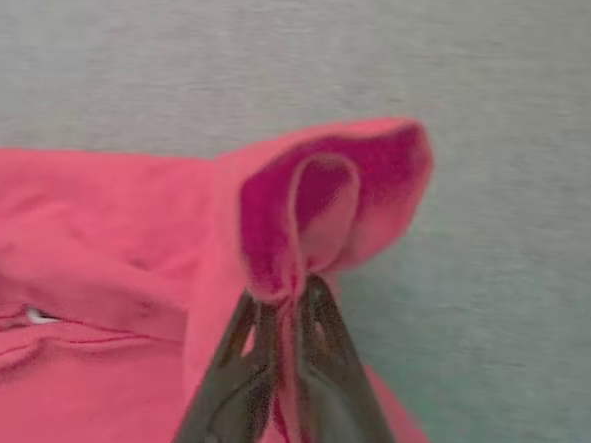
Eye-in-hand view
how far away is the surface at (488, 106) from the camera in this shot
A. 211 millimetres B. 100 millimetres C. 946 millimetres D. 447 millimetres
A.
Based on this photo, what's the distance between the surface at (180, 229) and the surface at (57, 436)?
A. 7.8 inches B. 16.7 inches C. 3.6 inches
C.
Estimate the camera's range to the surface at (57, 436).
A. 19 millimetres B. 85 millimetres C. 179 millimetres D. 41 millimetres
C.
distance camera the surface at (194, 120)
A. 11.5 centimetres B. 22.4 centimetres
B.
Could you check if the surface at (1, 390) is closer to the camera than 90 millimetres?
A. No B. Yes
A.
